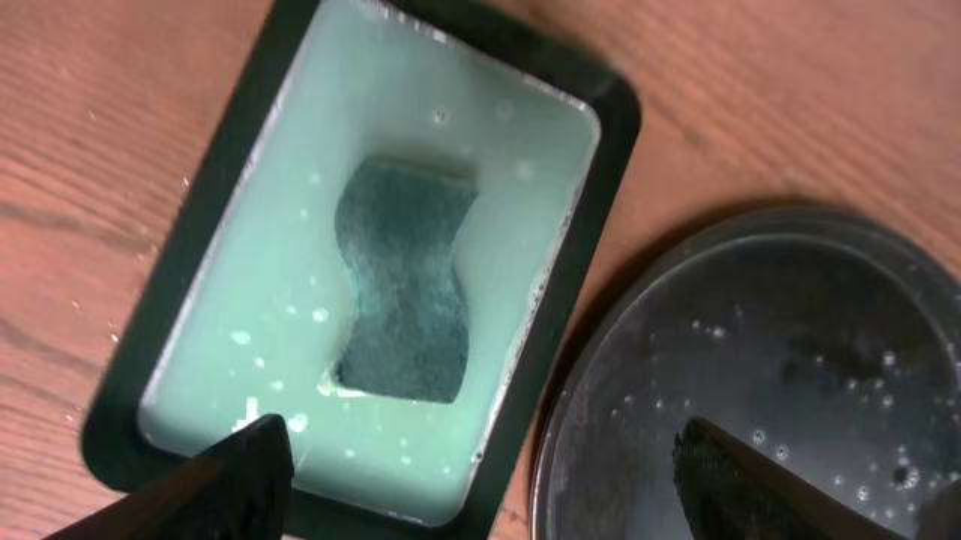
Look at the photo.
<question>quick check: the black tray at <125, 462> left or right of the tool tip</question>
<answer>The answer is left.</answer>
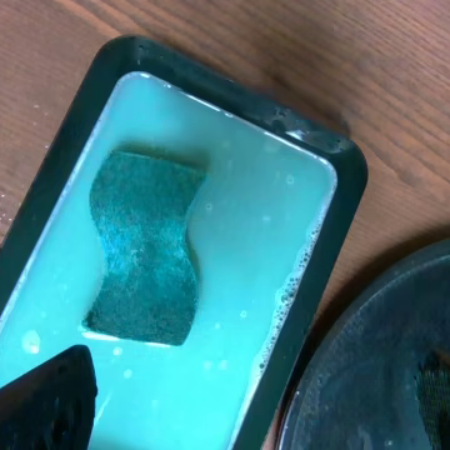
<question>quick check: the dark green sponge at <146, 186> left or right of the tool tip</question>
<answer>The answer is left.</answer>
